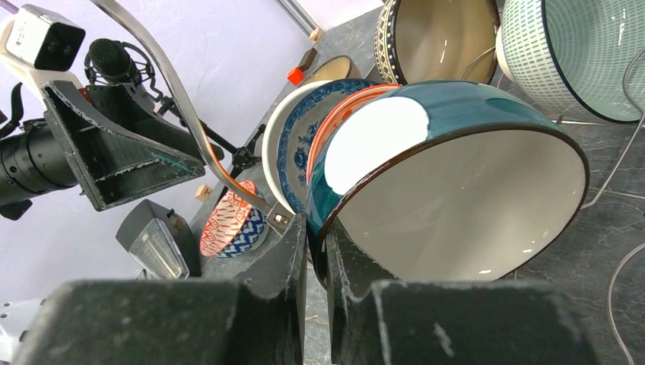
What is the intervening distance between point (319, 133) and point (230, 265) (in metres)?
0.35

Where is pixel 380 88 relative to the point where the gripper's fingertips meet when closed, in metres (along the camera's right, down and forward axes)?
(0.039, -0.076, 0.056)

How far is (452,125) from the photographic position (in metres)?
0.10

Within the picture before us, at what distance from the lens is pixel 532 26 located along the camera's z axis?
151 mm

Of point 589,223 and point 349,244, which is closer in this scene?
point 349,244

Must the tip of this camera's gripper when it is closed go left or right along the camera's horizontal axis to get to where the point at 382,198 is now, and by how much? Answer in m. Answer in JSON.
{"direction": "right", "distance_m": 0.032}

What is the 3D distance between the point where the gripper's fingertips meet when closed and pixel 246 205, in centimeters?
36.4

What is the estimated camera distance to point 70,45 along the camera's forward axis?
27.5 cm

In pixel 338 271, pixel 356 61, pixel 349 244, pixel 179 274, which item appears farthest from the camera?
pixel 356 61

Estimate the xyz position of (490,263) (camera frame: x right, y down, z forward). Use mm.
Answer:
(85, 40, 164)

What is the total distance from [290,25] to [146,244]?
2.086ft

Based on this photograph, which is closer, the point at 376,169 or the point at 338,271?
the point at 338,271

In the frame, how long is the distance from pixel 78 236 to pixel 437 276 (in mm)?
761

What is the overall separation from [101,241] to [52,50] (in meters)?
0.56

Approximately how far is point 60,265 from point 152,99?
42.3 centimetres

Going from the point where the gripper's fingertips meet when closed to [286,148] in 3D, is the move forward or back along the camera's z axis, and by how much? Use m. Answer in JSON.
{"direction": "forward", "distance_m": 0.089}

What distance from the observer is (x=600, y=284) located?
0.18m

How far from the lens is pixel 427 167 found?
0.16 metres

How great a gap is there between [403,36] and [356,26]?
0.48 meters

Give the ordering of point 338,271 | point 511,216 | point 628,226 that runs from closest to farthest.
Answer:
1. point 338,271
2. point 511,216
3. point 628,226

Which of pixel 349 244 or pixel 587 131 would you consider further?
pixel 587 131

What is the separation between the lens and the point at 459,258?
17.0cm

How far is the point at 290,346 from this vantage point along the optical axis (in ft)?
0.19

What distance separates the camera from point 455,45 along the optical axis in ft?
0.95

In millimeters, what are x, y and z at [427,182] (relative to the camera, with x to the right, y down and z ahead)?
(52, -1, 160)

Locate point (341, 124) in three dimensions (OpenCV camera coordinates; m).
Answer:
(0.008, -0.024, 0.133)

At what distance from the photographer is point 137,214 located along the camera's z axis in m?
0.60
